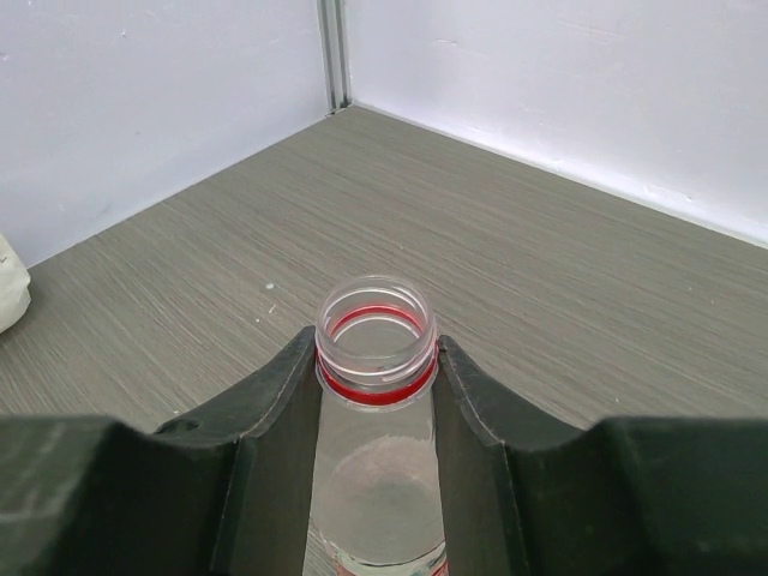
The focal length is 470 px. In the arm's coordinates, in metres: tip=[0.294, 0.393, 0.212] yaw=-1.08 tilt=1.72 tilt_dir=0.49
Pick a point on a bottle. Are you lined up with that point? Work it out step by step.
Bottle: pixel (377, 516)
Going straight down, the gripper lands at: (377, 344)
Error right in the image ~ -0.001 m
Error up in the image ~ -0.037 m
Image right, in the arm's axes = (cos(yaw), sin(yaw)) = (cos(-1.08), sin(-1.08)) = (0.471, -0.882)
Image up, in the arm's axes = (-sin(yaw), cos(yaw)) = (0.882, 0.471)
Move = error right * image right + error up * image up = -0.001 * (0.471, -0.882) + (-0.037) * (0.882, 0.471) = (-0.033, -0.017) m
Target = tip + move = (0.294, 0.393) + (-0.033, -0.017) = (0.261, 0.376) m
Length of the move = sqrt((-0.033)**2 + (-0.017)**2) = 0.037 m
Lined up (within 0.02 m)? 0.037 >= 0.02, so no
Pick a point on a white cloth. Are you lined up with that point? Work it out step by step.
White cloth: pixel (15, 276)
Going straight down, the gripper lands at: (377, 344)
Error right in the image ~ -0.332 m
Error up in the image ~ 0.211 m
Image right, in the arm's axes = (cos(yaw), sin(yaw)) = (cos(-1.08), sin(-1.08)) = (0.471, -0.882)
Image up, in the arm's axes = (-sin(yaw), cos(yaw)) = (0.882, 0.471)
Move = error right * image right + error up * image up = -0.332 * (0.471, -0.882) + 0.211 * (0.882, 0.471) = (0.030, 0.392) m
Target = tip + move = (0.294, 0.393) + (0.030, 0.392) = (0.324, 0.785) m
Length of the move = sqrt(0.030**2 + 0.392**2) = 0.393 m
Lined up (within 0.02 m)? 0.393 >= 0.02, so no
